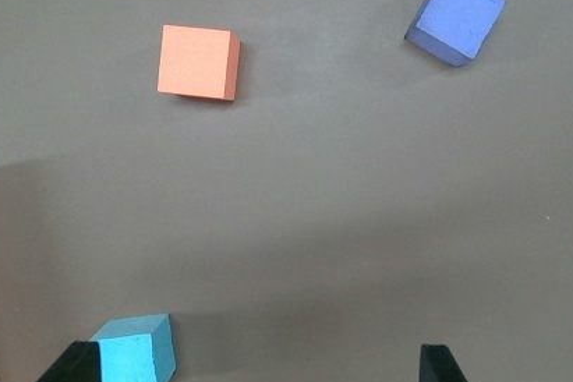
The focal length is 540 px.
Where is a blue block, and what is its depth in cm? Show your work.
Location: (457, 14)
Opposite edges: (426, 1), (486, 37)
Size in pixels = √((486 - 426)² + (37 - 1)²) = 70 px
Physical size ≈ 6.1 cm
Distance from the camera = focal length × physical size / size in pixels = 540 × 6.1 / 70 = 47.1 cm
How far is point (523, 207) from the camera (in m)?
0.54
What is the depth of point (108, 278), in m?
0.55
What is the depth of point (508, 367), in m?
0.54
